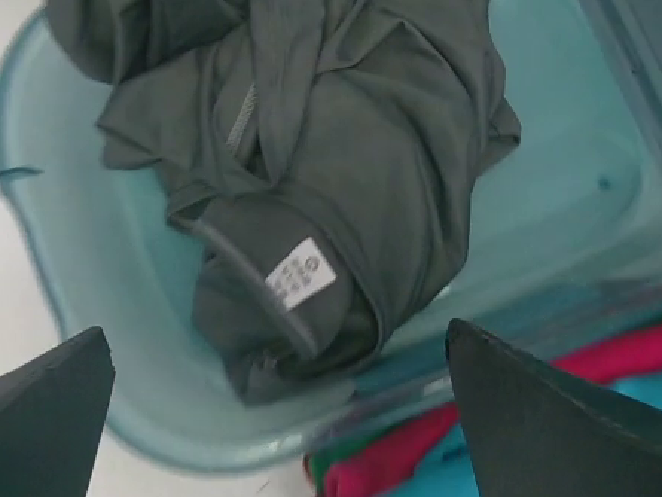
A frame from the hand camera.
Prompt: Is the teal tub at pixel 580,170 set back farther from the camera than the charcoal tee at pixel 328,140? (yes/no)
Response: yes

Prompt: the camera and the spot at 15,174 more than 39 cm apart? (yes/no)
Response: no

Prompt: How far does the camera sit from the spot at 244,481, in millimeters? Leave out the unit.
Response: 335

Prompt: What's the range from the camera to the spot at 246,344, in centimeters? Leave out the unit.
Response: 30.7

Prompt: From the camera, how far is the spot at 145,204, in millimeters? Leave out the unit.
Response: 340

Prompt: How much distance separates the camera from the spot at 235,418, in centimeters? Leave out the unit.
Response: 27.4

